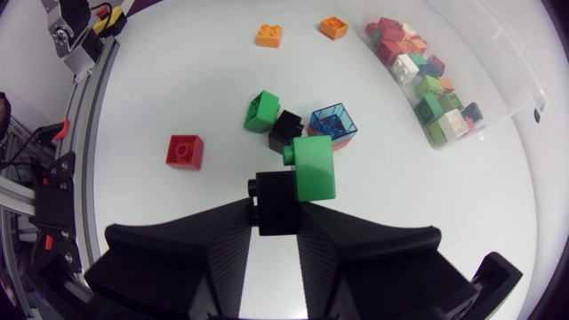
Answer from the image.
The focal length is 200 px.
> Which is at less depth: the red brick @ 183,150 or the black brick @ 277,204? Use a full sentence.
Of the red brick @ 183,150 and the black brick @ 277,204, the shallower in depth is the black brick.
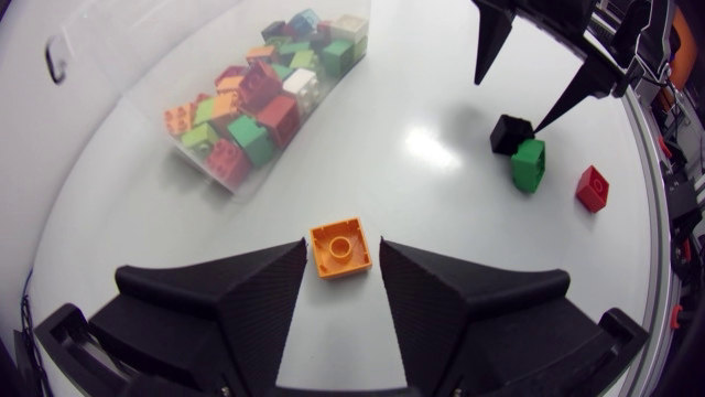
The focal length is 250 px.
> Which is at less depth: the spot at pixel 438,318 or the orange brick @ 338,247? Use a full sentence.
Of the spot at pixel 438,318 and the orange brick @ 338,247, the shallower in depth is the spot at pixel 438,318.
